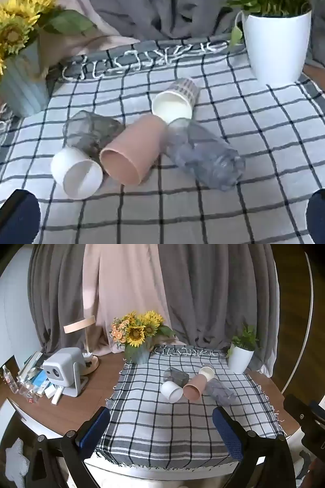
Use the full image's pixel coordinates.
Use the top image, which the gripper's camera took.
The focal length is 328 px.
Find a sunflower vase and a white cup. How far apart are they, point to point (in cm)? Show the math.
Sunflower vase: pixel (25, 84), depth ≈ 64.7 cm
White cup: pixel (76, 172), depth ≈ 45.4 cm
Difference across the image ≈ 22.2 cm
Depth difference = 64.7 − 45.4 = 19.3 cm
Straight-line distance = √(difference across the image² + depth difference²) = √(22.2² + 19.3²) = 29.4 cm
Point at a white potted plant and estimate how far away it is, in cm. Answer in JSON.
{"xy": [275, 46], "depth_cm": 58.7}
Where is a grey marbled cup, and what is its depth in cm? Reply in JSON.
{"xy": [90, 132], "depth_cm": 55.6}
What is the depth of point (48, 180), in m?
0.517
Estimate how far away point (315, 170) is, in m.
0.447
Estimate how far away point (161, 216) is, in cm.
43.1
